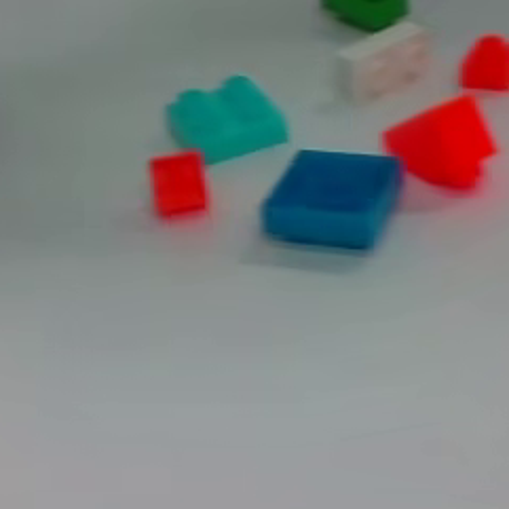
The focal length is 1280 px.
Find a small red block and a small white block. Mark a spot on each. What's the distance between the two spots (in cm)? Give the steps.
Small red block: pixel (178, 174), depth ≈ 37.7 cm
Small white block: pixel (389, 60), depth ≈ 42.0 cm
Gap across the image ≈ 7.9 cm
Depth gap = 42.0 − 37.7 = 4.3 cm
Straight-line distance = √(gap across the image² + depth gap²) = √(7.9² + 4.3²) = 9.0 cm
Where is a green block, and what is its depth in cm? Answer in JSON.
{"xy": [370, 5], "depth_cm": 45.6}
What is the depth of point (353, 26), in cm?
47.1
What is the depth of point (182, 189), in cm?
37.6
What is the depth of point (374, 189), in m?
0.35
